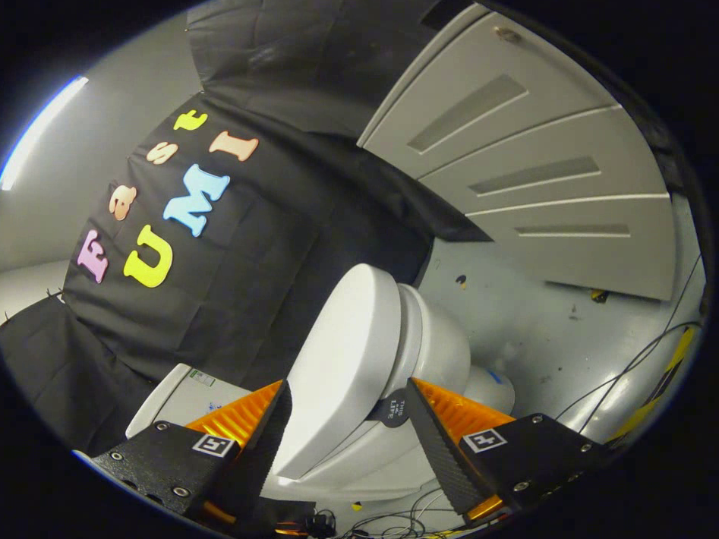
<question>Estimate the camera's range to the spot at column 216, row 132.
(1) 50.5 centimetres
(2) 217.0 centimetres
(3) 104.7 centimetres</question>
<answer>(3) 104.7 centimetres</answer>
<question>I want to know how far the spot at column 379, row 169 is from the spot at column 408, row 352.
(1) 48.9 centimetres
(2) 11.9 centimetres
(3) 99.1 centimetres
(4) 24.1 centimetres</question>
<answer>(3) 99.1 centimetres</answer>
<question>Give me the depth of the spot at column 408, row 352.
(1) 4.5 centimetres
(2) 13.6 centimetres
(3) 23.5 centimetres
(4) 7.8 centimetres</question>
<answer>(3) 23.5 centimetres</answer>
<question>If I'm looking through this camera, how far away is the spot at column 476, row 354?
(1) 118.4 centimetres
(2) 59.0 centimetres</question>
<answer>(2) 59.0 centimetres</answer>
